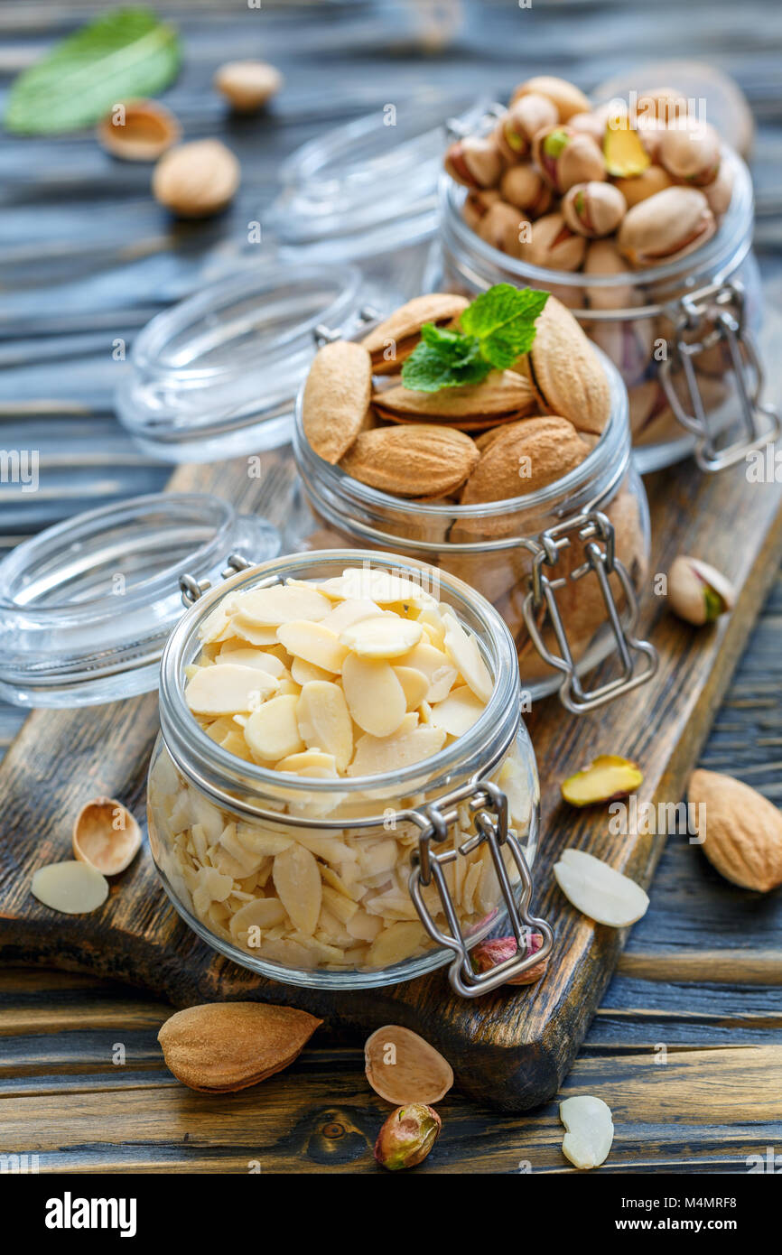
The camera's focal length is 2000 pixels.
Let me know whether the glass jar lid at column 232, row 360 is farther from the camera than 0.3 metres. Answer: Yes
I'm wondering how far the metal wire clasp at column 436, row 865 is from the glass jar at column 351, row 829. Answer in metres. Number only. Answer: 0.02
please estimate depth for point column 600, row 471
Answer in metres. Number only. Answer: 0.46
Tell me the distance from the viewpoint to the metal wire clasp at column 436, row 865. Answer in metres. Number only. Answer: 0.40
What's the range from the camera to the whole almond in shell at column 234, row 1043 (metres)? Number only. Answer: 0.43
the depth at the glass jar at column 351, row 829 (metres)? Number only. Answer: 0.40
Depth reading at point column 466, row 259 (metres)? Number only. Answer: 0.52
